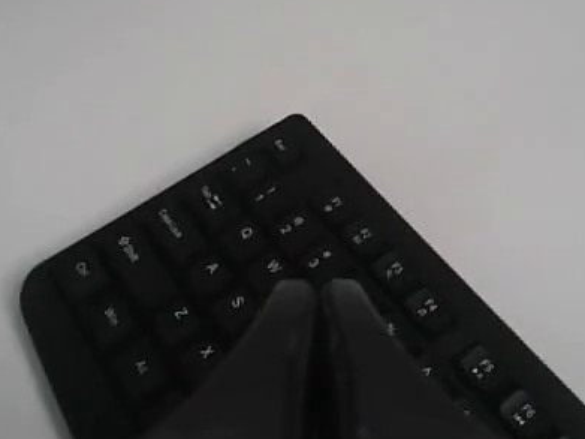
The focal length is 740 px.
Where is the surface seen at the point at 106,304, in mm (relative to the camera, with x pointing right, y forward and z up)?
(-70, 284, -32)

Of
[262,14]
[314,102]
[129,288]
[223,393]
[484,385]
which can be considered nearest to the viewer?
[223,393]

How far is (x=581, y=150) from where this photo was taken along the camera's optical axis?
0.33 meters

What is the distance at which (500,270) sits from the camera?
0.30 metres

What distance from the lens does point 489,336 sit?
266 millimetres

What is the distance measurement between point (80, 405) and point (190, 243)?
0.07 m

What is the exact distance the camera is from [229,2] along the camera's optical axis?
39.5 cm

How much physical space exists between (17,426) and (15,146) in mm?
135

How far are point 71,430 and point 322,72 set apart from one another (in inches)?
7.83

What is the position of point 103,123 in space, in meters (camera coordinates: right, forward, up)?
(-0.091, 0.356, 0.046)

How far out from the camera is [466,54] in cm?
36.4

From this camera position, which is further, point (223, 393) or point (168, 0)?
point (168, 0)

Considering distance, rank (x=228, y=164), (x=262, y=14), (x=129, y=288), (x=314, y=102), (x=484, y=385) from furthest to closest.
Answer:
(x=262, y=14), (x=314, y=102), (x=228, y=164), (x=129, y=288), (x=484, y=385)

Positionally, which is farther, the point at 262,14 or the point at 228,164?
the point at 262,14

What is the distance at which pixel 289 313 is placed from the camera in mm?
102

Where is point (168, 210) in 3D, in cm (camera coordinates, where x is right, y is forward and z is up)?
(-5.1, 30.4, 0.4)

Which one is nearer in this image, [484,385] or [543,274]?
[484,385]

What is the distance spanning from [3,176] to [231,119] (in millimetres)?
107

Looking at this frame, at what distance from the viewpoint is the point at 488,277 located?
30.0cm

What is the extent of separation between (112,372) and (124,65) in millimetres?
170

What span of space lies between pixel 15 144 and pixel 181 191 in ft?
0.32

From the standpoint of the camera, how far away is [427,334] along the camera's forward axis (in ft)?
0.88

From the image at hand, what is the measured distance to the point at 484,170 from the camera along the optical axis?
327mm
